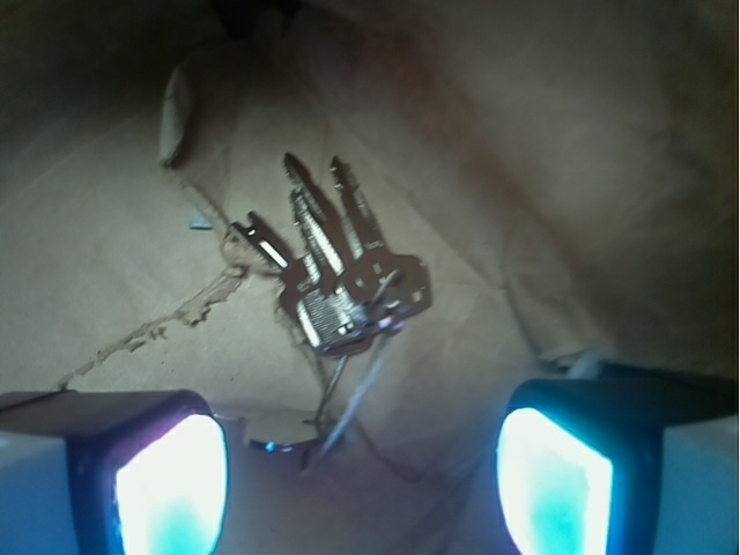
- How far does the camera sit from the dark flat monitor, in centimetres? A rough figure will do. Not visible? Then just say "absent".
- absent
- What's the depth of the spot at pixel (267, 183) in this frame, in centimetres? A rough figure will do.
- 12 centimeters
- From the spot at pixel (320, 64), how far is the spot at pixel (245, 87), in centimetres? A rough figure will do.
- 3 centimeters
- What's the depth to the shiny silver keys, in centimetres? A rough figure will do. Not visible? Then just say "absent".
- 12 centimeters
